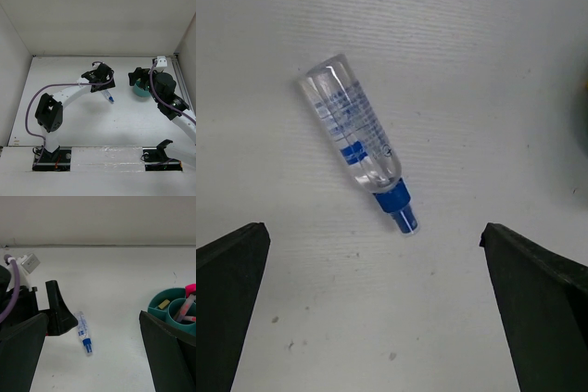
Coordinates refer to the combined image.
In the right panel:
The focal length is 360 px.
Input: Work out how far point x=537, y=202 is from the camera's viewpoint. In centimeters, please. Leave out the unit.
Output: 31.4
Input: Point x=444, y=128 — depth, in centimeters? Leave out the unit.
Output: 26.9
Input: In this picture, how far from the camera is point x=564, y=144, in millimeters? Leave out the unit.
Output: 305
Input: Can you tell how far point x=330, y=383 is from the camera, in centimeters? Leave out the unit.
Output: 30.4
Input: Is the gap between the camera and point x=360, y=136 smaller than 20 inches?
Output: yes
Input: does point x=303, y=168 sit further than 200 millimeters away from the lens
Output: yes
